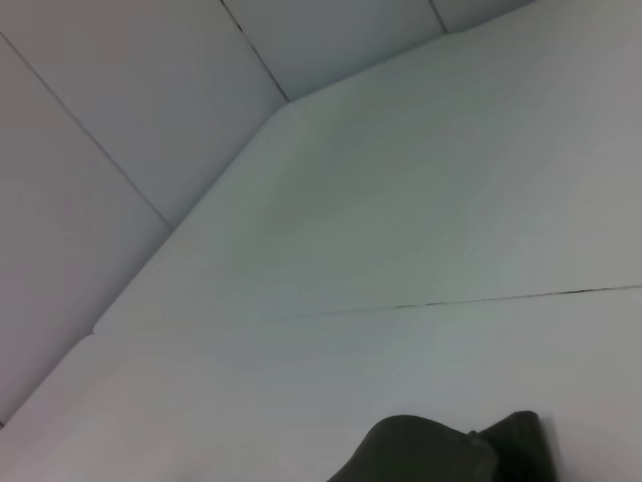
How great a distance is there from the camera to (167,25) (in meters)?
1.048

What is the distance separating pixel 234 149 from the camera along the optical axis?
1.150 m

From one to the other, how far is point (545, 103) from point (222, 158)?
659mm

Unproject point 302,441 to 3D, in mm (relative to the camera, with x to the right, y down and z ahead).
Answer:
(-17, 142, 440)

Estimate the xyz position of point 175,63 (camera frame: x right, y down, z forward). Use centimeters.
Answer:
(-26.2, -31.2, 106.0)

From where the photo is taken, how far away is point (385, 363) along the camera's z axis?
45.3cm

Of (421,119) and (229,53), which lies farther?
(229,53)

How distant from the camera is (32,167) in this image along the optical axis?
2.874 feet

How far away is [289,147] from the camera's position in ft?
3.289

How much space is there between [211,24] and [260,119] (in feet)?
0.634

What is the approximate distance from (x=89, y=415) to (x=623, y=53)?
2.203 feet

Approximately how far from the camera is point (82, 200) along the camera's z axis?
0.927m

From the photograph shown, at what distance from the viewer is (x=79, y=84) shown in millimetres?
935

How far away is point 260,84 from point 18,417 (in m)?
0.724

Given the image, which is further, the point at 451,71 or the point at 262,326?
the point at 451,71

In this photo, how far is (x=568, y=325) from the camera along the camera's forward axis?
1.253 ft

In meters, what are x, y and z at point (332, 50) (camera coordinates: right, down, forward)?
(0.011, -0.342, 1.082)

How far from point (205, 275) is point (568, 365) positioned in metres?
0.524

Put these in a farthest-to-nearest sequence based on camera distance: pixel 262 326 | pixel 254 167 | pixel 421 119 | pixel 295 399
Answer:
pixel 254 167 > pixel 421 119 > pixel 262 326 > pixel 295 399

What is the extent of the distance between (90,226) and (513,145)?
0.642 m

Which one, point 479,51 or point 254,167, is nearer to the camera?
point 479,51

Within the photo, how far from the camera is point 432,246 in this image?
0.537 meters

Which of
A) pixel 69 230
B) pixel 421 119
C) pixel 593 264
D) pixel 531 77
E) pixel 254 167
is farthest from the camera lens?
pixel 254 167
